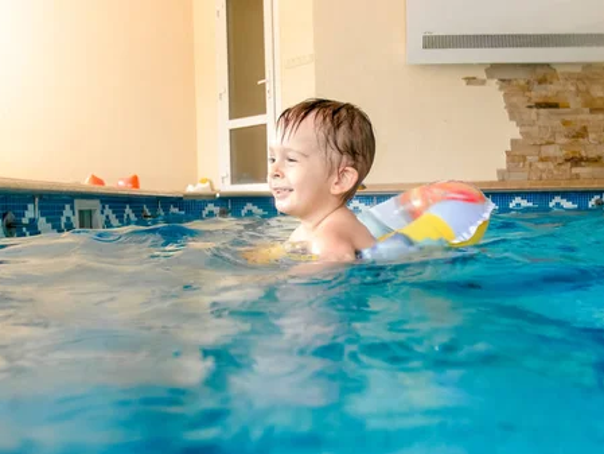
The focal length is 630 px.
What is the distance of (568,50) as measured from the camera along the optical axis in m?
6.63

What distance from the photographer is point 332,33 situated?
685 cm

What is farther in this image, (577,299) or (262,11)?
(262,11)

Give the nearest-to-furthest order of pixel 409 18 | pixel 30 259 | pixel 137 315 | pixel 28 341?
pixel 28 341 < pixel 137 315 < pixel 30 259 < pixel 409 18

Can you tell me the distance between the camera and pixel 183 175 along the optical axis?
27.4 feet

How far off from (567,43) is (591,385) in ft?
21.7

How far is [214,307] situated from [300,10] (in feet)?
20.2

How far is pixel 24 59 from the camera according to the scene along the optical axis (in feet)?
23.1

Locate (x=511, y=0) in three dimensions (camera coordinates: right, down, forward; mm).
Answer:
(2160, -2325, 6472)

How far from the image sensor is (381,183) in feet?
22.5

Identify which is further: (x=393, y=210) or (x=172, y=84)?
(x=172, y=84)

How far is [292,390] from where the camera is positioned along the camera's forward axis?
814 millimetres

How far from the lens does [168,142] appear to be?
8279 millimetres

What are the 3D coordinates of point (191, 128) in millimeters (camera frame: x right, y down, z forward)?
(-1456, -1298, 8421)

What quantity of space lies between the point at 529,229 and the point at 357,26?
4102 millimetres

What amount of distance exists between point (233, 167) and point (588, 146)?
4.22 metres

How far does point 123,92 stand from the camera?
7932mm

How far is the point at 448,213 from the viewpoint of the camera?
239cm

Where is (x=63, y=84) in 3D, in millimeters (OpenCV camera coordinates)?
(-2747, -1646, 7390)

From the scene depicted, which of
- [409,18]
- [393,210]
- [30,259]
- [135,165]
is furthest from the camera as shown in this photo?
[135,165]

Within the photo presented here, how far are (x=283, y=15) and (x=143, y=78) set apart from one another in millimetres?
2115

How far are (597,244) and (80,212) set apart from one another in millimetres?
2902

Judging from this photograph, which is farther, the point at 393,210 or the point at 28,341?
the point at 393,210
